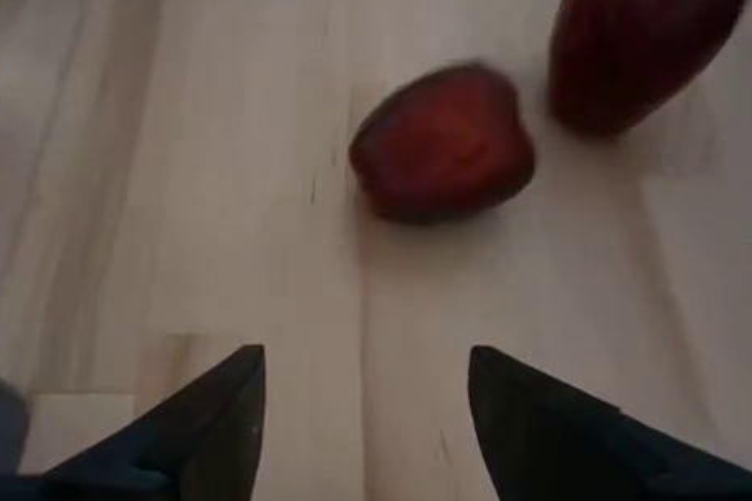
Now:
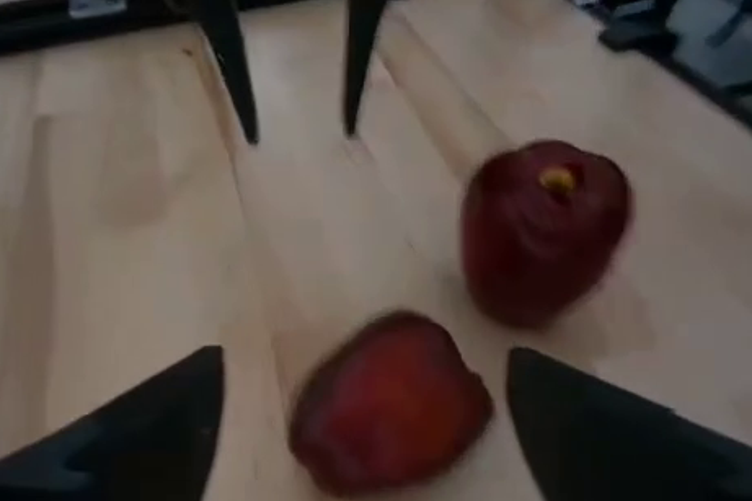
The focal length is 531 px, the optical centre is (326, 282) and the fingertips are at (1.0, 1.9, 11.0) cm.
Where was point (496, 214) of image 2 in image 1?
out of view
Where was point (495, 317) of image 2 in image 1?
[567, 122]
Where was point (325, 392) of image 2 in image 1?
[390, 113]
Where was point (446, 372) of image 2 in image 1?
[503, 120]
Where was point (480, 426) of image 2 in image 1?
[519, 182]
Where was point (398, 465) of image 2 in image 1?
[440, 183]
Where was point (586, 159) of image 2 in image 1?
out of view
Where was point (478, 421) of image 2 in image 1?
[520, 175]
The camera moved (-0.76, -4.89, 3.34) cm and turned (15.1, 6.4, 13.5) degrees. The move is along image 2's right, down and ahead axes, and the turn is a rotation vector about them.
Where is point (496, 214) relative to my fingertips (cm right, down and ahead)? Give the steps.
Match in image 1: out of view, so can't triangulate
Depth by eye ≈ 21.2 cm
Right of the camera = (x - centre x) · depth / focal length = (496 - 326) · 21.2 / 531 = 6.8 cm
Down from the camera = (y - centre y) · depth / focal length = (214 - 282) · 21.2 / 531 = -2.7 cm
Offset = (right, down, depth) - fingertips = (6.8, -2.7, 21.2) - (1.0, 1.9, 11.0) = (5.8, -4.6, 10.2) cm
Between the fingers? no
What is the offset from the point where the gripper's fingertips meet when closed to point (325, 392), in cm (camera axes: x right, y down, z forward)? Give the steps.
Match in image 1: (390, 113)
Lens distortion: small
Corrected for the turn = (390, 113) rotated by (-15.1, -6.4, -13.5) degrees = (306, 255)
Disparity in y = 255 - 392 = -137 px
Pixels from centre = 255 - 282 = -27 px
Depth = (focal length · move down - pixels from centre · move ahead) / disparity = (531 · (-4.89) - (-27) · 3.34) / (-137) = (-2596.59 - (-90.18)) / (-137) = -2506.41 / (-137) = 18.3 cm
Right of the camera = (x - centre x) · depth / focal length = (325 - 326) · 18.3 / 531 = 0.0 cm
Down from the camera = (y - centre y) · depth / focal length = (392 - 282) · 18.3 / 531 = 3.8 cm
Offset = (right, down, depth) - fingertips = (0.0, 3.8, 18.3) - (1.0, 1.9, 11.0) = (-1.0, 1.9, 7.3) cm
Between the fingers? no
